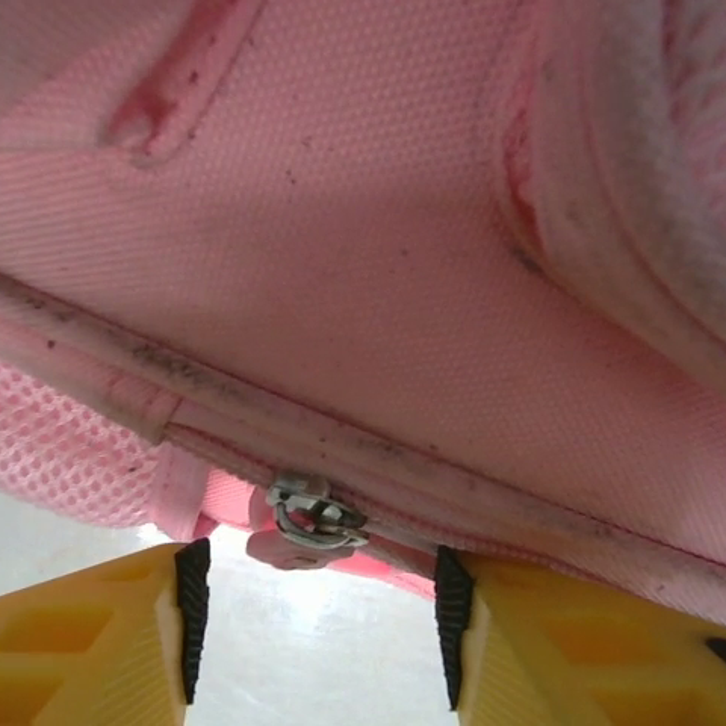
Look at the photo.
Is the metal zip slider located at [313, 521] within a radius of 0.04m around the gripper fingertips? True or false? True
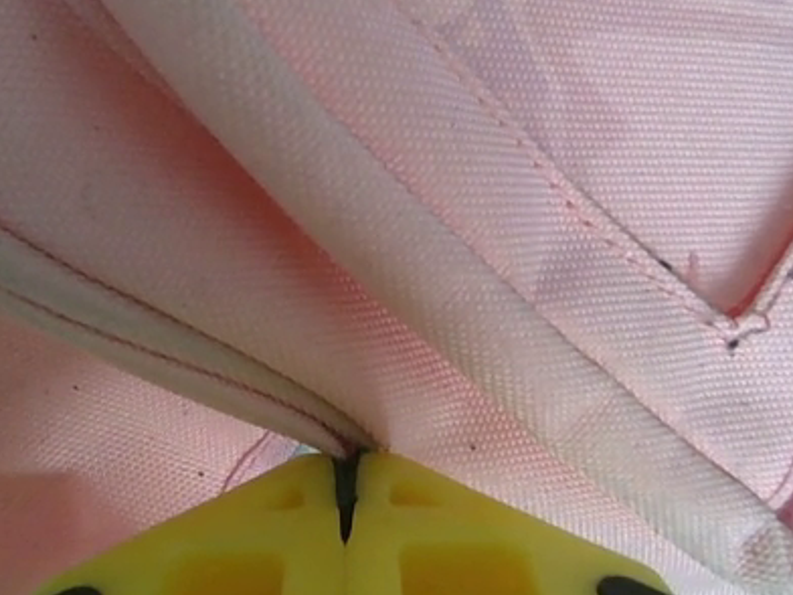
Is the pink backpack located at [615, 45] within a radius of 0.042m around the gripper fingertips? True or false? False
